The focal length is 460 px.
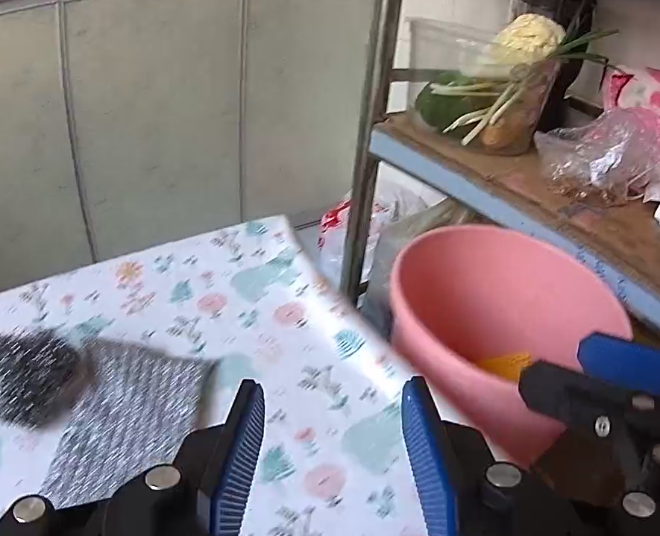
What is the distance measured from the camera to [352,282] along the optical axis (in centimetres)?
81.9

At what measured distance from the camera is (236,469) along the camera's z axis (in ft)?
0.29

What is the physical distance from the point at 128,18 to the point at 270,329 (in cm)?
76.5

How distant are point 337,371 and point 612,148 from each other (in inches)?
14.79

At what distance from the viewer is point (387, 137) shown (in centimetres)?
62.7

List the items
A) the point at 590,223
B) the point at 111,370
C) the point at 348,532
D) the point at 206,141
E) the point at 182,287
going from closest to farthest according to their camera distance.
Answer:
the point at 348,532 → the point at 111,370 → the point at 182,287 → the point at 590,223 → the point at 206,141

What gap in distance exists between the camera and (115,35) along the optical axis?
75.0cm

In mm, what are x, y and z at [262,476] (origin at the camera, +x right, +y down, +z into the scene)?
(-37, 115, 235)

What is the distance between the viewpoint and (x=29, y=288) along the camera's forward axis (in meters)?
0.32

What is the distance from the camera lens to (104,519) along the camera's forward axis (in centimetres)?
6.4

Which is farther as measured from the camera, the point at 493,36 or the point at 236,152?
the point at 236,152

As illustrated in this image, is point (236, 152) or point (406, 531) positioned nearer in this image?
point (406, 531)

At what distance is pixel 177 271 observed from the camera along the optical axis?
1.202 ft

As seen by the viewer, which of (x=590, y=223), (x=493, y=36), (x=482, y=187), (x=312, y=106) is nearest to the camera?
(x=590, y=223)

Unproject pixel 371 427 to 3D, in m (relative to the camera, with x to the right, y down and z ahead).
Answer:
(0.025, 0.097, 0.267)

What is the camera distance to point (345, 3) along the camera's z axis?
3.343ft

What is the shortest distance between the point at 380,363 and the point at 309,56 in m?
0.95

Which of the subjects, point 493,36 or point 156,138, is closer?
point 493,36

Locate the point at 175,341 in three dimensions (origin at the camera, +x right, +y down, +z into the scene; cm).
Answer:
(-10.9, 5.2, 31.1)

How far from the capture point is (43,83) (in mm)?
709

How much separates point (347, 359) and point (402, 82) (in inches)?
19.49

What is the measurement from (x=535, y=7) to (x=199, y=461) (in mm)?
770
